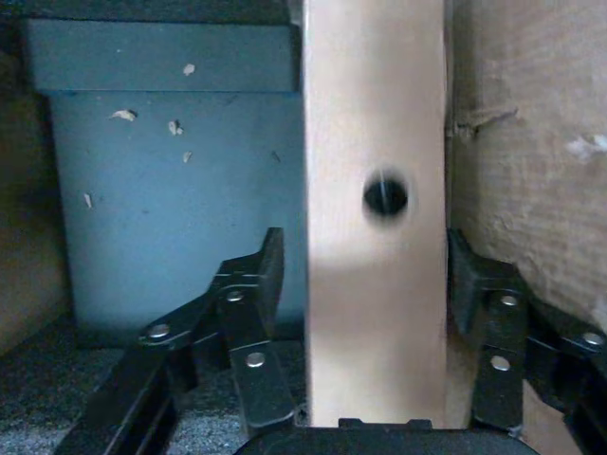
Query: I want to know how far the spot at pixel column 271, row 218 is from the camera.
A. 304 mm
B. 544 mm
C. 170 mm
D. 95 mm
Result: A.
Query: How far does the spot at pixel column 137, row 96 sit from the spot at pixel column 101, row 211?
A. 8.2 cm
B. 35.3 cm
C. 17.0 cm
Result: A.
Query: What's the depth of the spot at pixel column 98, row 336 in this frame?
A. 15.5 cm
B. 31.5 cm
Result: B.
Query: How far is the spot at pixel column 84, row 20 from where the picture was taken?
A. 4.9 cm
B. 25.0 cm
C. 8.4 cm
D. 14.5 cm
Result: B.
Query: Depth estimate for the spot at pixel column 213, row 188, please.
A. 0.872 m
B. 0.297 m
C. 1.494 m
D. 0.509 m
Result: B.
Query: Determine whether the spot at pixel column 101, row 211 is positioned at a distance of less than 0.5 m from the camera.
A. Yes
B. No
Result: A.
